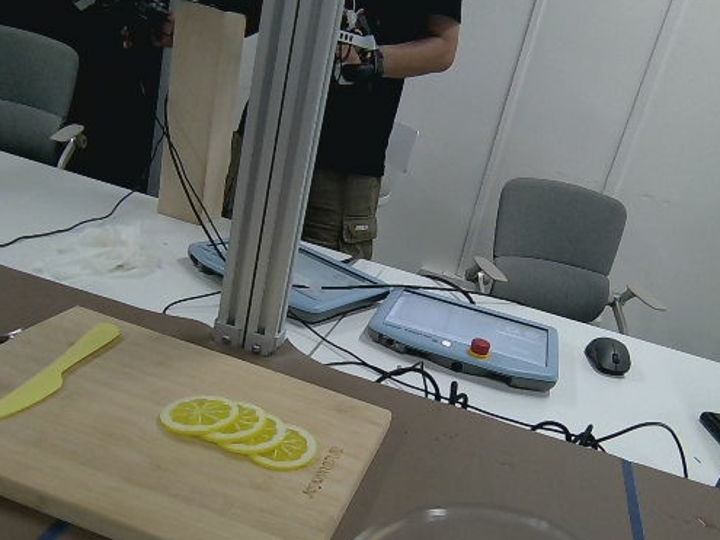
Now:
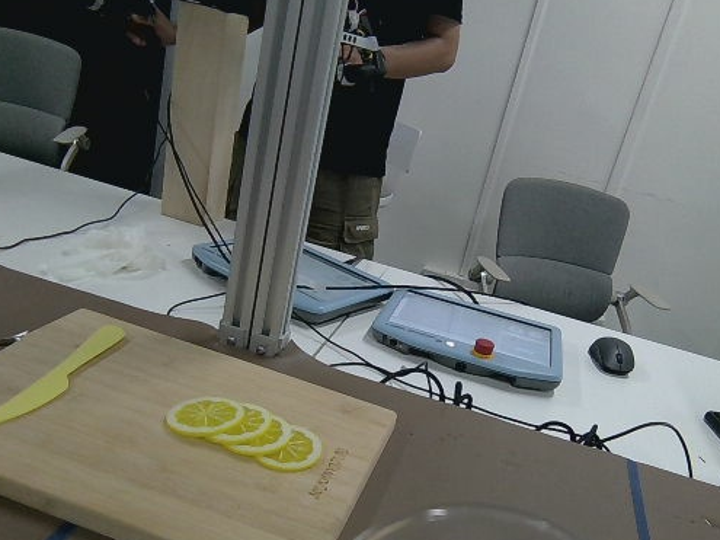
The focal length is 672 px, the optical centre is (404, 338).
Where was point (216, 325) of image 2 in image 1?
[211, 323]
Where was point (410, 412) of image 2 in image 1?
[406, 411]
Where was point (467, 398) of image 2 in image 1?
[463, 397]
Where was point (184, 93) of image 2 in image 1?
[181, 92]
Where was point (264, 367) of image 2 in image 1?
[259, 366]
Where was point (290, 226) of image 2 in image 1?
[285, 225]
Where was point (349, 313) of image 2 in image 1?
[345, 312]
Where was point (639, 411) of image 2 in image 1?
[634, 411]
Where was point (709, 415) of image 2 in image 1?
[704, 416]
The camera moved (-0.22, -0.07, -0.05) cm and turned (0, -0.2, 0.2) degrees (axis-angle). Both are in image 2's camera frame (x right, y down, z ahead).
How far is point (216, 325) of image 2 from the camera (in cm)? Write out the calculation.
In image 1: (211, 323)
Lens distortion: small
Without the rotation = (211, 323) rotated by (0, 0.2, -0.2) degrees = (213, 324)
Shift in x = 213 − 216 = -3 px, too small to triangulate
Depth ≈ 94.0 cm
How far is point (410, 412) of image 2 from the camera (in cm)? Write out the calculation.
In image 1: (406, 411)
Lens distortion: small
Without the rotation = (406, 411) rotated by (0, 0.2, -0.2) degrees = (409, 411)
Shift in x = 409 − 410 = -1 px, too small to triangulate
Depth ≈ 65.5 cm
